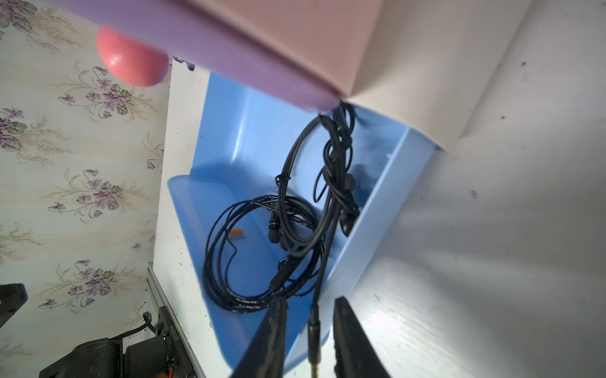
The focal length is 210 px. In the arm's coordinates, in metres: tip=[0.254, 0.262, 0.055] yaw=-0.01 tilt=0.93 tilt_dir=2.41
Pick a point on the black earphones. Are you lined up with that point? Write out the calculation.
Black earphones: pixel (336, 154)
Going straight down, the gripper lands at: (365, 282)
Offset right in the image ≈ 0.004 m
Offset up in the image ≈ 0.068 m
Image right, in the arm's axes = (cos(yaw), sin(yaw)) = (cos(-0.01), sin(-0.01)) = (1.000, -0.010)
Image up, in the arm's axes = (-sin(yaw), cos(yaw)) = (0.010, 1.000)
Move = offset right * image right + offset up * image up = 0.004 * (1.000, -0.010) + 0.068 * (0.010, 1.000) = (0.005, 0.068) m
Goal = tip + move = (0.254, 0.262) + (0.005, 0.068) = (0.259, 0.330) m
Length of the move = sqrt(0.005^2 + 0.068^2) = 0.068 m
Lined up (within 0.02 m)? 0.068 >= 0.02, so no
